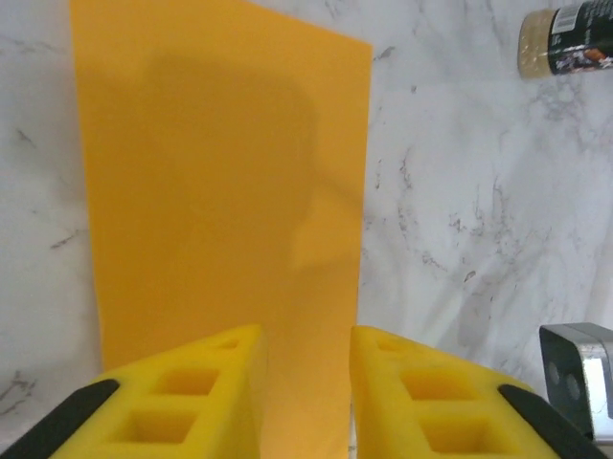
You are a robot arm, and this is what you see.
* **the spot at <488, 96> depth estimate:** 0.20 meters
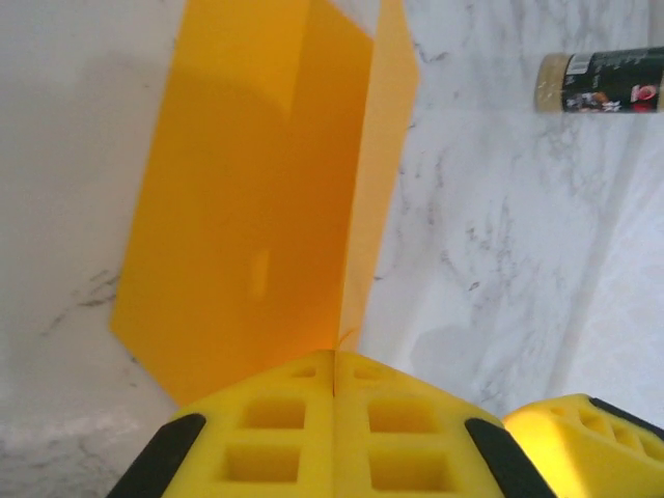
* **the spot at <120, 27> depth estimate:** 0.08 meters
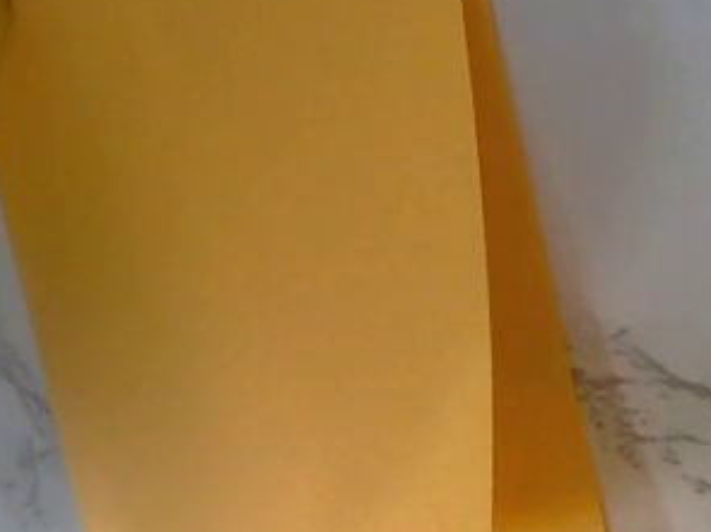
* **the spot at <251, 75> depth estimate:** 0.11 meters
